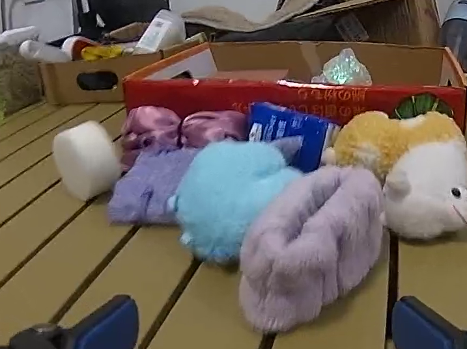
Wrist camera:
A scan reads the image's pixels row by row starting from the bottom. Which does it reach first, the light-blue plush @ x=228, y=184 or the lilac plush @ x=316, y=240?
a) the light-blue plush
b) the lilac plush
b
Which direction, left or right as seen by the camera, moves the light-blue plush @ x=228, y=184 horizontally farther from the lilac plush @ x=316, y=240?
a) left
b) right
a
If paint floods the photo upward from the bottom, does the light-blue plush @ x=228, y=184 stay clear of it longer than the lilac plush @ x=316, y=240?
a) yes
b) no
a
Looking from the camera, should the label 'the light-blue plush @ x=228, y=184 is on the left of the lilac plush @ x=316, y=240' be rejected?
a) yes
b) no
b
